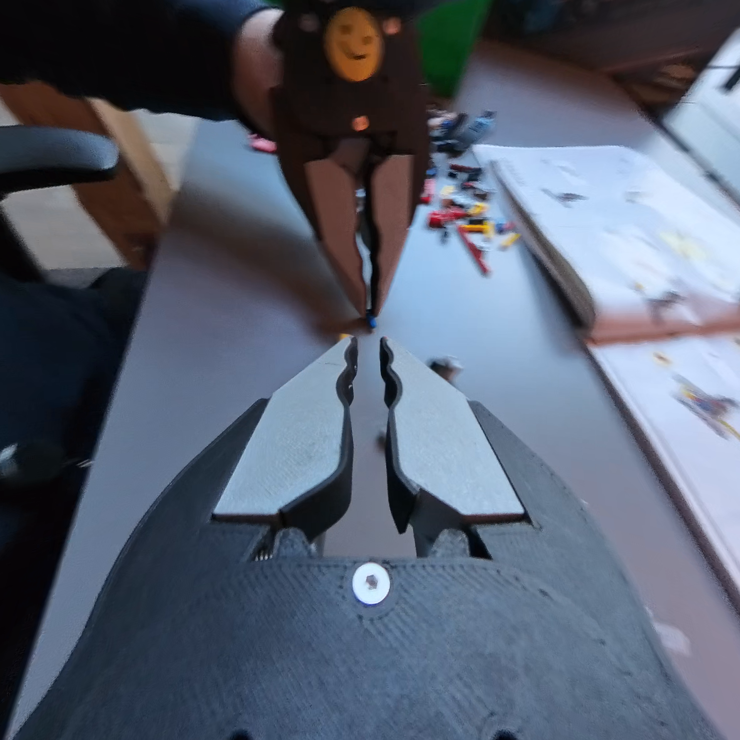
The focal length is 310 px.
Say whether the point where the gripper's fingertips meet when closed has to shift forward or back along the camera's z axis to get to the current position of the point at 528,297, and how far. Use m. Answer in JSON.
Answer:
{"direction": "forward", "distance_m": 0.104}

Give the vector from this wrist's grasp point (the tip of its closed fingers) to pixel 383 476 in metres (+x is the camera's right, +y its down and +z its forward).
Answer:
(0.009, 0.077, 0.031)

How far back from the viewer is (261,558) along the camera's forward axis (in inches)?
2.33

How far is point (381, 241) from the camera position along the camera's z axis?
0.201 metres

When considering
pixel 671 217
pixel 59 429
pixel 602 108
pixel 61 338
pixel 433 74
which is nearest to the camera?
pixel 59 429

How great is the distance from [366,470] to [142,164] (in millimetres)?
1089

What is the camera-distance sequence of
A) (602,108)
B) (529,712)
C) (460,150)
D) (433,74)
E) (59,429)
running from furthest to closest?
1. (602,108)
2. (433,74)
3. (460,150)
4. (59,429)
5. (529,712)

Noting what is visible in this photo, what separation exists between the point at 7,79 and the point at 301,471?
41.7 cm

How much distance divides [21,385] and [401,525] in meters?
0.264

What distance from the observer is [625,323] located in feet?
0.745

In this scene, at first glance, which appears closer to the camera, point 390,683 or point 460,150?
point 390,683

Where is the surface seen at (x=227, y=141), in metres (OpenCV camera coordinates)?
(-0.152, -0.244, 0.331)

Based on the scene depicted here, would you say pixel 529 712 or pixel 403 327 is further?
pixel 403 327

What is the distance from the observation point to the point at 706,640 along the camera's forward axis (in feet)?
0.512

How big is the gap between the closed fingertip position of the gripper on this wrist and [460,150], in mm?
324

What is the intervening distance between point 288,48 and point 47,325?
0.871 feet

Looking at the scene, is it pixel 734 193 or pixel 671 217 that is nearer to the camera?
pixel 671 217

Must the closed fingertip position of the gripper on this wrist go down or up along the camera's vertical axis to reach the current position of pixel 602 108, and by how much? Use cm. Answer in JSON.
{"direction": "up", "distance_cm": 34.7}

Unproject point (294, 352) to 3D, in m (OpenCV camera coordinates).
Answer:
(-0.053, -0.012, 0.219)

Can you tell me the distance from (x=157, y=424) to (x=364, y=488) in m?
0.131

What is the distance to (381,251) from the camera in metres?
0.204

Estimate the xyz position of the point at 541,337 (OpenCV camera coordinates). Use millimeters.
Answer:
(132, -25, 239)

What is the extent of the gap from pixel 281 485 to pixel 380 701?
4.0 centimetres

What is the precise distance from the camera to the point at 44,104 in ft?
2.128

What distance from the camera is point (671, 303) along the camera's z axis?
23.3 cm

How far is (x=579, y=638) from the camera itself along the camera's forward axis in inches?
1.74

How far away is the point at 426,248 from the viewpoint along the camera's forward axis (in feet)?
0.907
